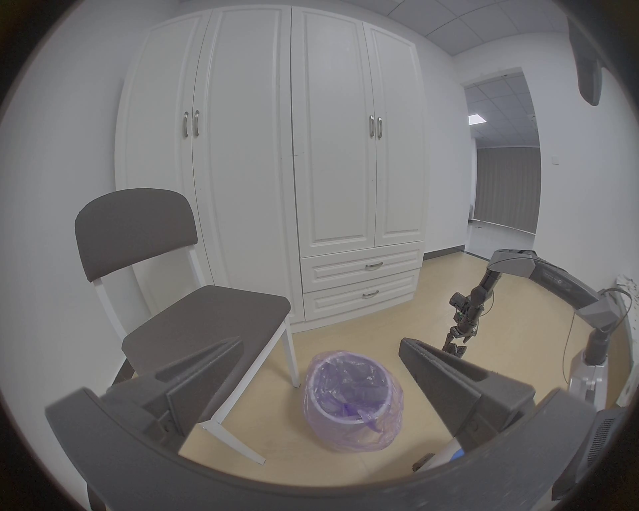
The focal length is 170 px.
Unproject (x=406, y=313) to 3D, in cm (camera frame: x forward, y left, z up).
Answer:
(102.2, -56.8, -36.9)

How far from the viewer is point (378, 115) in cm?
66.2

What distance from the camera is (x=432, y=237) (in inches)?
69.67

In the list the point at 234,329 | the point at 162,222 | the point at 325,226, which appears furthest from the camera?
the point at 325,226

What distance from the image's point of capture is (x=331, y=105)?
0.595m

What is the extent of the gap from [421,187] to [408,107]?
45.7cm

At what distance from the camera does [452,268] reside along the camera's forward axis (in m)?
1.608

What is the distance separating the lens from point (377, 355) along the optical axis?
741 millimetres

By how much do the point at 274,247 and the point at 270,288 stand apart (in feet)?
0.652

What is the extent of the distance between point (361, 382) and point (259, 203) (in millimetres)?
719

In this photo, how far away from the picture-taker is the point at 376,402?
1.147ft

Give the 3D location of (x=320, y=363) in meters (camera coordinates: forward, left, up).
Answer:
(0.466, -0.004, -0.321)

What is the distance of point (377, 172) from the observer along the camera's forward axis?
76.0 cm

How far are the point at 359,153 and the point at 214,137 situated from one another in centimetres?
61.1

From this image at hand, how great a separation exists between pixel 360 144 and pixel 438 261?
69.29 inches

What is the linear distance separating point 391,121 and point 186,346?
3.801ft

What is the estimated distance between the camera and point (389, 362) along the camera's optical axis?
2.262 feet

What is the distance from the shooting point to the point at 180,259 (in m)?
0.603

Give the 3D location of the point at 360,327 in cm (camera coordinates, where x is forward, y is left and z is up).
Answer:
(93.9, -23.8, -41.1)

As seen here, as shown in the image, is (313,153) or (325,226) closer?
(313,153)

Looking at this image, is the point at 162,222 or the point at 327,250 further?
the point at 327,250

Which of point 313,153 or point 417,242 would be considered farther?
point 417,242

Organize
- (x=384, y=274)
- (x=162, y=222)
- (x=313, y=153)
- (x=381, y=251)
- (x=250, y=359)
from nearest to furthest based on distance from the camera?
1. (x=250, y=359)
2. (x=162, y=222)
3. (x=313, y=153)
4. (x=381, y=251)
5. (x=384, y=274)
